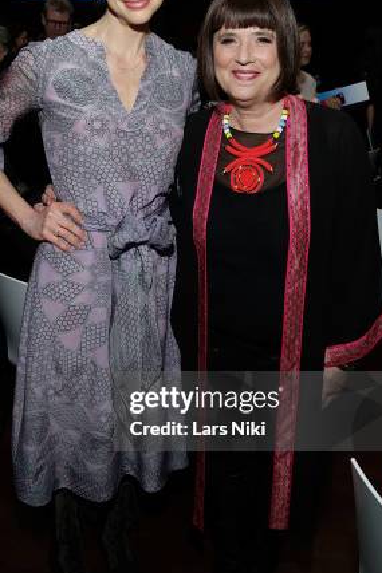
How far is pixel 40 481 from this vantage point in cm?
165

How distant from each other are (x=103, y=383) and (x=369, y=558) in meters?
0.70

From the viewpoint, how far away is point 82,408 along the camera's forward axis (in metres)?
1.57

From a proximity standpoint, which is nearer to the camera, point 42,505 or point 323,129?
point 323,129

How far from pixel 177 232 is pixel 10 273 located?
1.21 metres

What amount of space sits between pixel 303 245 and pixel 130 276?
394mm

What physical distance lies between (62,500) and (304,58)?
10.5 feet

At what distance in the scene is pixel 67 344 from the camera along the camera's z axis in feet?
4.92

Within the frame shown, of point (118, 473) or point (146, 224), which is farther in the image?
point (118, 473)

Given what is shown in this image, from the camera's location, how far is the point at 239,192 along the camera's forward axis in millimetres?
1369

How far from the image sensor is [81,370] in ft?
5.00

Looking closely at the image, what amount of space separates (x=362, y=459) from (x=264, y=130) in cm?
148

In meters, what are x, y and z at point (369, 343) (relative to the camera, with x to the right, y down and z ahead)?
(0.40, 0.13, 1.50)

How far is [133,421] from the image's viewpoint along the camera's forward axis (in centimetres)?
164

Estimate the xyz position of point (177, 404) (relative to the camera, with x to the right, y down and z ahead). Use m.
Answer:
(-0.03, 0.30, 1.68)

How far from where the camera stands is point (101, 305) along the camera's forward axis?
4.88ft

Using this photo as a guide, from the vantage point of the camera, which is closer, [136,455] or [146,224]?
[146,224]

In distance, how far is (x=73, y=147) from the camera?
136 centimetres

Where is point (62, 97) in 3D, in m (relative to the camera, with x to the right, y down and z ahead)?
(-0.26, -0.39, 1.33)

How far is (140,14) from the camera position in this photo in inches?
51.1

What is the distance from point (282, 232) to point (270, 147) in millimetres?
176
